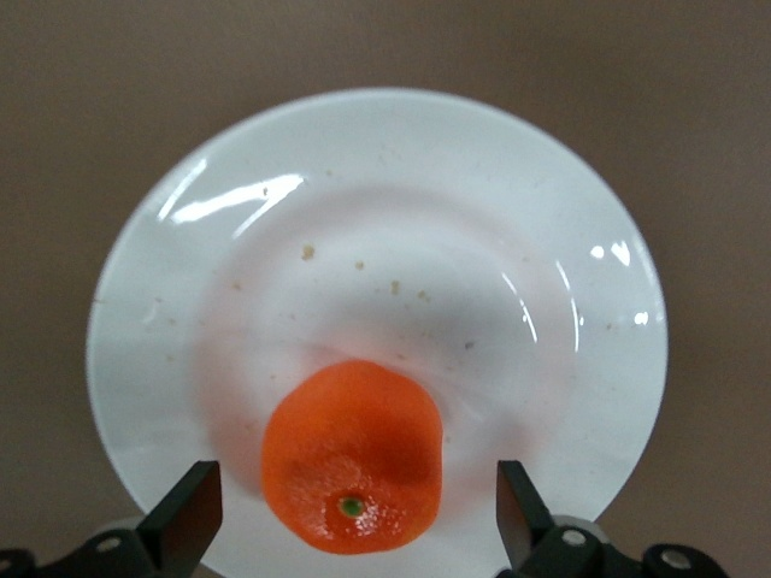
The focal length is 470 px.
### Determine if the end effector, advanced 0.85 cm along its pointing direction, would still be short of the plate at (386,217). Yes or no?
yes

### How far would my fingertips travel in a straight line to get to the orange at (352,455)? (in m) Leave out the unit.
0.014

